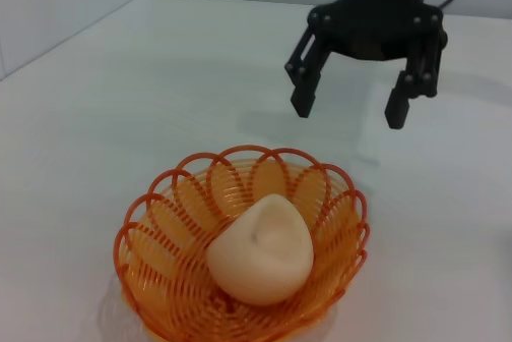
<question>Range to the basket at (189,206), in inches?</question>
<answer>Looks like 15.9 inches.</answer>
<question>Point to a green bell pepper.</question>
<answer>This image doesn't seem to have a green bell pepper in it.</answer>
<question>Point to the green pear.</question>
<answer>I don't see a green pear.</answer>
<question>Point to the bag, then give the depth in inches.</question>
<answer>No bag in view, so I can't say.</answer>
